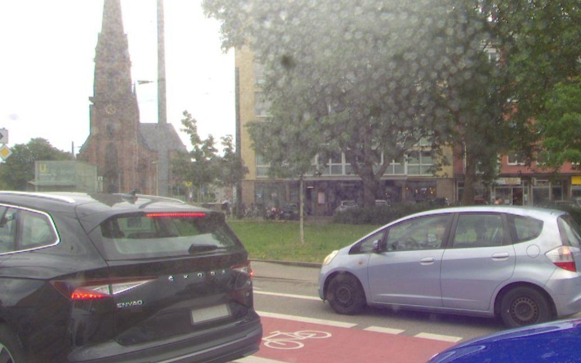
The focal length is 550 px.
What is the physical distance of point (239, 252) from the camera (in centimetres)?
439

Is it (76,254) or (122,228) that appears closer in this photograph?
(76,254)

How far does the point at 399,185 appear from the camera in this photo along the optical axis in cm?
5043

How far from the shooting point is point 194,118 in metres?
29.3

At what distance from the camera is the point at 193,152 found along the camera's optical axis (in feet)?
94.1

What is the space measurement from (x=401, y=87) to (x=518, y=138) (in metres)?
5.93

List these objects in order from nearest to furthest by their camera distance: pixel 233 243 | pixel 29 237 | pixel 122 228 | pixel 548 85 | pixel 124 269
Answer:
1. pixel 124 269
2. pixel 122 228
3. pixel 29 237
4. pixel 233 243
5. pixel 548 85

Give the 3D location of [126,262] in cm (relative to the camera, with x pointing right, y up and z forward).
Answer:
(-103, -50, 361)

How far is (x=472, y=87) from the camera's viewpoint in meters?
28.4

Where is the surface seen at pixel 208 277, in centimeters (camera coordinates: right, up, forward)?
(-59, -67, 406)

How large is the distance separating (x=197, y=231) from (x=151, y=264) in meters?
0.63

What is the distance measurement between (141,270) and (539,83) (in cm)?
2160

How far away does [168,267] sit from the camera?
12.2ft

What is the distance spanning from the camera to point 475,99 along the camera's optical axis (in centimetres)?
3050

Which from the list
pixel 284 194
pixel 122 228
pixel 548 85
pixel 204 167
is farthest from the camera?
pixel 284 194

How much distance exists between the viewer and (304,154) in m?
18.1

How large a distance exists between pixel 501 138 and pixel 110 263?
31.9 meters

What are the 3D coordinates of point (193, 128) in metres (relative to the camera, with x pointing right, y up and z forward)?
(-4.95, 2.61, 29.38)

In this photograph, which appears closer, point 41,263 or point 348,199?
point 41,263

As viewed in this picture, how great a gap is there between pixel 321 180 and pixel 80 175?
20.6 metres

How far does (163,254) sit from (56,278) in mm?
683

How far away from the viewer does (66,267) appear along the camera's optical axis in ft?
12.0

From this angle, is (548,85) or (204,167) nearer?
(548,85)
